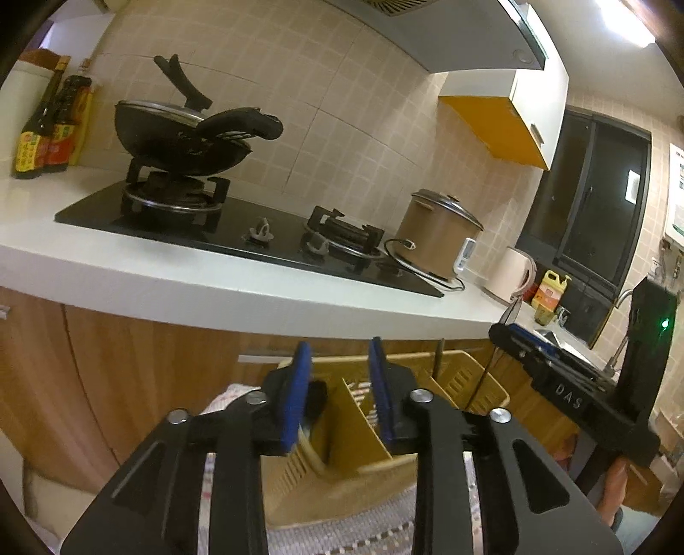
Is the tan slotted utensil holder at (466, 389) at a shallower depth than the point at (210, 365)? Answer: Yes
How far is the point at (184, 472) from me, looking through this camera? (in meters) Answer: 0.048
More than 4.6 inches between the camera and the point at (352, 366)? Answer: Yes
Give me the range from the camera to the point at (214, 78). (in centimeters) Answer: 51.5
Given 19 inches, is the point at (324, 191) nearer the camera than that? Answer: No
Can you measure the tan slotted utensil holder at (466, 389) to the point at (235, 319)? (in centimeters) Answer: 23.9
